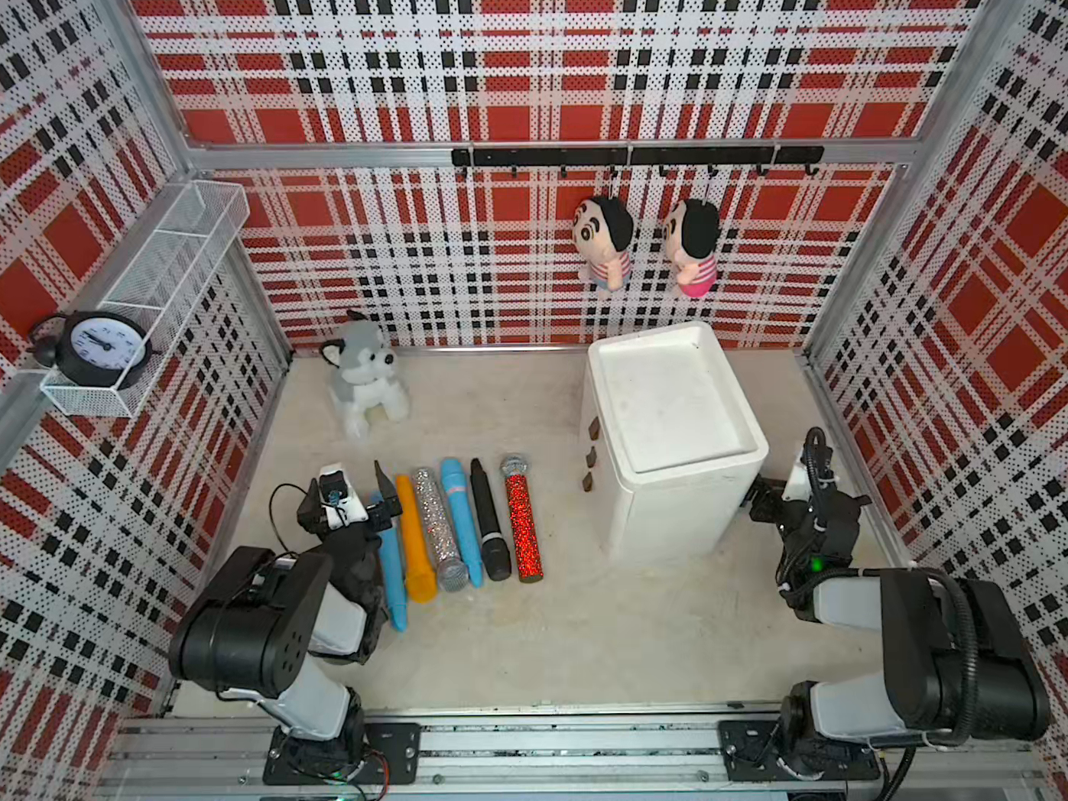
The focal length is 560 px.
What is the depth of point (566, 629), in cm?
86.1
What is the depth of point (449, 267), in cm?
112.3
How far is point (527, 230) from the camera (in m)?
1.064
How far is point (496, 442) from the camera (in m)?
1.082
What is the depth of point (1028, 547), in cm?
75.5
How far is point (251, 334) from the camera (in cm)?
116.0
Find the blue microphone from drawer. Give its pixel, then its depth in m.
(452, 468), 1.022 m
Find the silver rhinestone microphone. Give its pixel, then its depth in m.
(452, 574), 0.869 m
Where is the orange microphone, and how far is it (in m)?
(421, 575), 0.882 m
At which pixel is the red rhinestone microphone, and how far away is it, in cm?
(524, 536), 92.9 cm
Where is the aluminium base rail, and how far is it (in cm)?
(693, 772), 74.1 cm
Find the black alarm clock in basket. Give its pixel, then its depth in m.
(110, 350), 0.653 m
